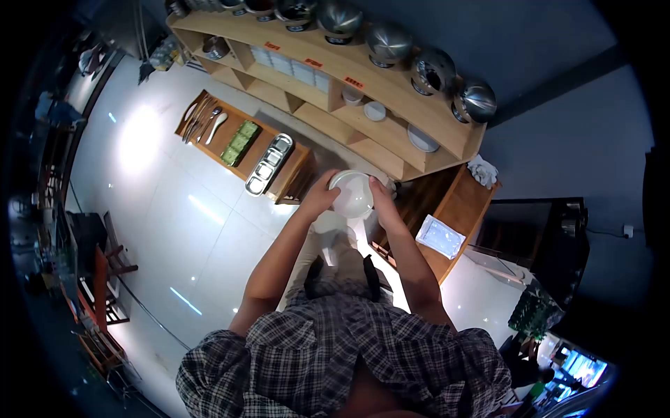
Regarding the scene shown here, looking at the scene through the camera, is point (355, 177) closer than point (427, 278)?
No

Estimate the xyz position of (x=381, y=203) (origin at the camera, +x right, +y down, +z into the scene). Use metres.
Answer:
(0.100, 0.004, 0.448)

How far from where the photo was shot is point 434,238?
83.6 centimetres

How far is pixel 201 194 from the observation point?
1.667 metres

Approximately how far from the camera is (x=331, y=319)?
246mm

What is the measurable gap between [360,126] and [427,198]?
52.6 centimetres

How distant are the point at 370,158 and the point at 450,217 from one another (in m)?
0.752

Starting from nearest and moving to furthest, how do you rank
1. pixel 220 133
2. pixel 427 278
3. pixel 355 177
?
pixel 427 278 < pixel 355 177 < pixel 220 133

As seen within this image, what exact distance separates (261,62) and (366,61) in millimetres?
683

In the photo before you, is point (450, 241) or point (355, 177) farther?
point (450, 241)

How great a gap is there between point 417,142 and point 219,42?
1376 millimetres

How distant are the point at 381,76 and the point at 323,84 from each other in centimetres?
38.6

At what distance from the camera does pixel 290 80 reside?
1046 mm

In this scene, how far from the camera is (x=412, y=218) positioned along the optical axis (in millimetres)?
1076

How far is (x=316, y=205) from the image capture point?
437mm

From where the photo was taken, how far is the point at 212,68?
1394 mm

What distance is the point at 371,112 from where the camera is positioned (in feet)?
3.365

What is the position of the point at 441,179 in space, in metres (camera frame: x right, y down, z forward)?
(0.551, -0.116, 1.004)

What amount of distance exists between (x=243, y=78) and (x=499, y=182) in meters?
1.808

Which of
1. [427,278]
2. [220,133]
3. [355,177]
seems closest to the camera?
[427,278]

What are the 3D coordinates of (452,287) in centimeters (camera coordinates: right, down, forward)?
(124.8, 91.2, 188.1)

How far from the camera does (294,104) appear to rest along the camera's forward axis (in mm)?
1362
